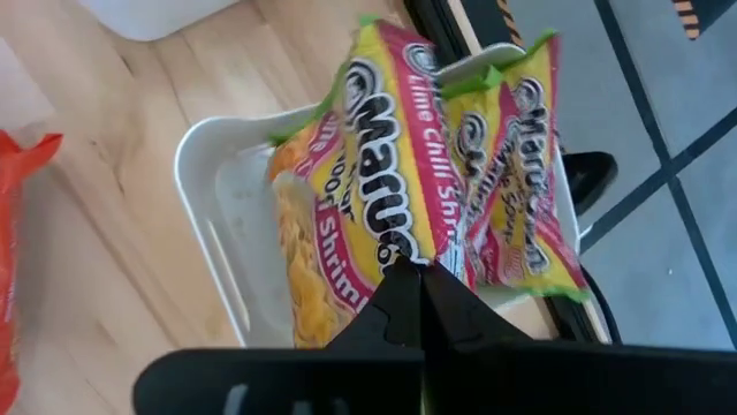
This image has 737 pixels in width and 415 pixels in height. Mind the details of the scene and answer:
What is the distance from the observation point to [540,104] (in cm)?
17.8

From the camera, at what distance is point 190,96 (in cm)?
22.4

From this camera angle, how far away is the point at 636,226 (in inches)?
59.67

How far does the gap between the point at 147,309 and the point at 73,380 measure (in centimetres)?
5.2

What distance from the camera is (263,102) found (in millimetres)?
238

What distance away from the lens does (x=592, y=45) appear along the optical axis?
4.648 feet

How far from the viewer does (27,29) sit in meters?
0.197

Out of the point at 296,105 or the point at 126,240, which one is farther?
the point at 296,105

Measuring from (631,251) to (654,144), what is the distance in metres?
0.463

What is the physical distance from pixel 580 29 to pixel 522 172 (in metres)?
1.567

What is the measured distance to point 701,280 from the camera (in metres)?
1.668

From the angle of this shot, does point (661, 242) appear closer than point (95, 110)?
No

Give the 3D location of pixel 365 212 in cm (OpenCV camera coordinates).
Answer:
(-0.2, 0.1, 11.6)

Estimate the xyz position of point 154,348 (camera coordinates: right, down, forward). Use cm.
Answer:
(-13.0, 8.3, 22.0)

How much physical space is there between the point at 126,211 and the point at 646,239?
185.3cm

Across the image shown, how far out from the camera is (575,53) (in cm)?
138.7

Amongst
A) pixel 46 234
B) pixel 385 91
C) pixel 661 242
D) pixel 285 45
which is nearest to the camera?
pixel 385 91

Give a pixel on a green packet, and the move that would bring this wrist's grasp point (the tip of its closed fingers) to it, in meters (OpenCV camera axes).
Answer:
[392,196], offset (-0.005, -0.022, 0.002)
